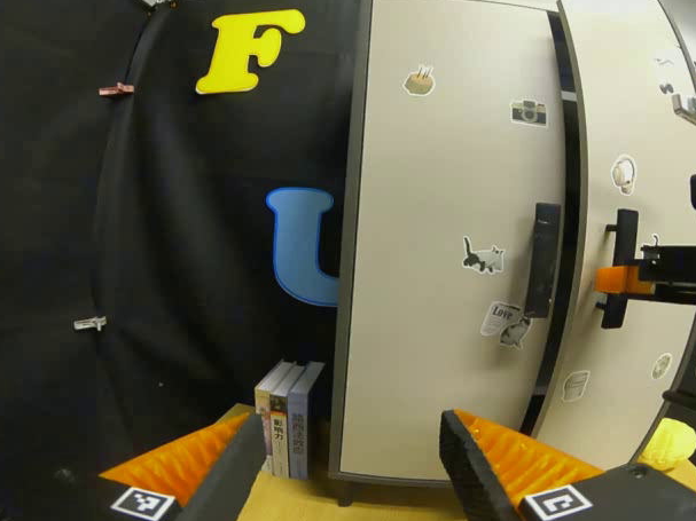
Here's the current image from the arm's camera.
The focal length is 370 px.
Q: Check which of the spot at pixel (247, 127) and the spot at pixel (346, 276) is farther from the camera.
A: The spot at pixel (247, 127), it's more distant.
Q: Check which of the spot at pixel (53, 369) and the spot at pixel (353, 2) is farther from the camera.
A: The spot at pixel (353, 2), it's more distant.
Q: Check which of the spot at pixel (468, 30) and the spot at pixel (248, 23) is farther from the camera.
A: The spot at pixel (248, 23), it's more distant.
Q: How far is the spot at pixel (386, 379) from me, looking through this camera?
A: I'd estimate 46.0 cm.
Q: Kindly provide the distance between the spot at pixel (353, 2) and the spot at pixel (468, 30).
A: Best guess: 62.6 cm.
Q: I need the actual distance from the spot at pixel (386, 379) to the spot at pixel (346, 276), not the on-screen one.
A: I'd say 16.6 cm.
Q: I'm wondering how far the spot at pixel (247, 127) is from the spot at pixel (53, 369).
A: Best guess: 85.7 cm.
